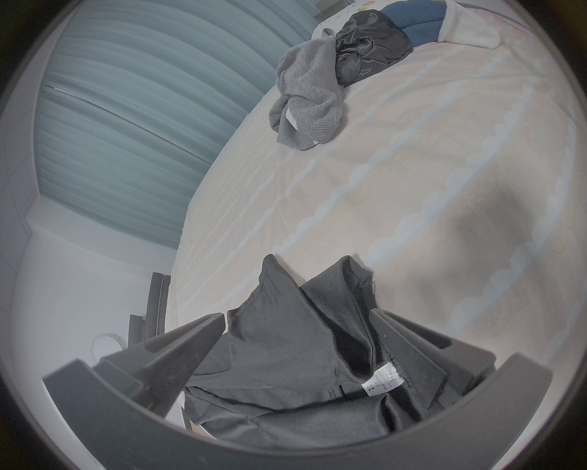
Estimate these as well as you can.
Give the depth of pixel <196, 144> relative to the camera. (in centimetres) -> 115.6 cm
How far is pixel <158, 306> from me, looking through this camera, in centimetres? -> 156.6 cm
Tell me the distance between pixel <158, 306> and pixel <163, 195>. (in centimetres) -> 141.5 cm
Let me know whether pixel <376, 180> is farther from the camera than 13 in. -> nope
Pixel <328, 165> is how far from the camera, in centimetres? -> 19.2 cm
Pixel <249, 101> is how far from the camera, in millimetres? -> 1001 mm
